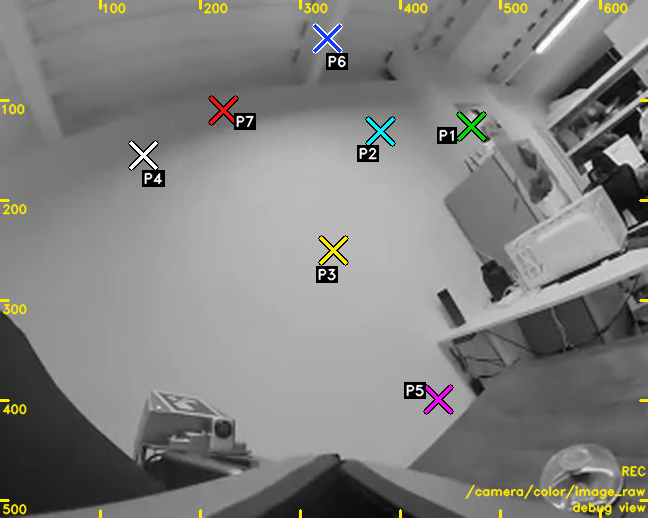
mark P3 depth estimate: 1.7 metres
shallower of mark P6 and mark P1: mark P6
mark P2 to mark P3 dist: 1.1 metres
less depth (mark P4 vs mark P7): mark P4
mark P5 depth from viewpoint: 1.5 metres
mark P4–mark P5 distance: 2.1 metres
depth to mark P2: 2.2 metres
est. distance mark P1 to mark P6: 1.3 metres
